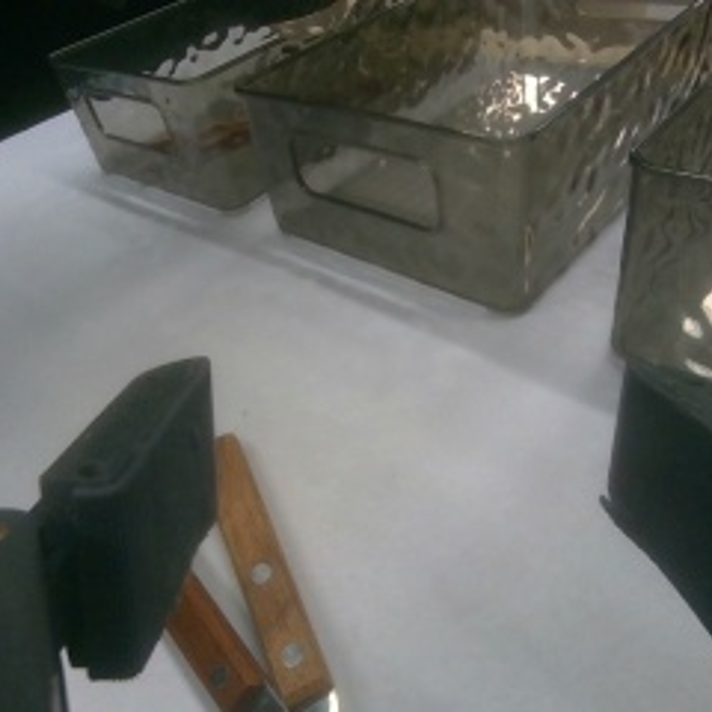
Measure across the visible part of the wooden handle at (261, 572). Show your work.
Physical size: about 1.3 cm
Endpoints: (242, 580), (286, 563)
Size in the image = sqrt((286 - 242)^2 + (580 - 563)^2) = 47 px
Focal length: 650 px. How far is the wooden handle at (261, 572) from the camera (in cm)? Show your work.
Depth = focal length * physical size / size in the image = 650 * 1.3 / 47 = 18.0 cm
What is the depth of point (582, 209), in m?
0.268
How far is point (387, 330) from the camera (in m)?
0.272
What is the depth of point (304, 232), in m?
0.330
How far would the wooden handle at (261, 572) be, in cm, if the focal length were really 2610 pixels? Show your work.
Depth = focal length * physical size / size in the image = 2610 * 1.3 / 47 = 72.2 cm
